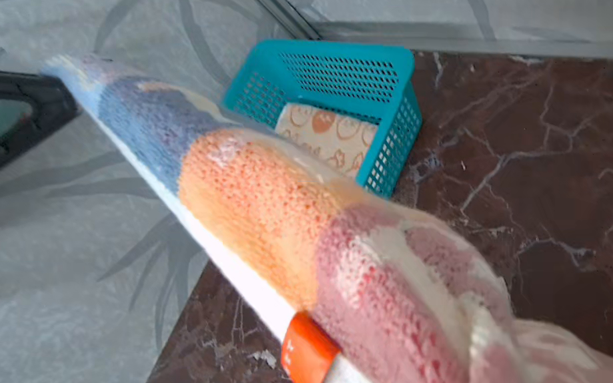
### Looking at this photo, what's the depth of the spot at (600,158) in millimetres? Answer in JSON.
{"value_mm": 427}

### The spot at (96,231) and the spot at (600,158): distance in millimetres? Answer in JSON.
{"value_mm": 712}

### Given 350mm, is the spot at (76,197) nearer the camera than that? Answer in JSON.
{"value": false}

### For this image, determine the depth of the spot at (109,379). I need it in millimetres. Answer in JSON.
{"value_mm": 835}

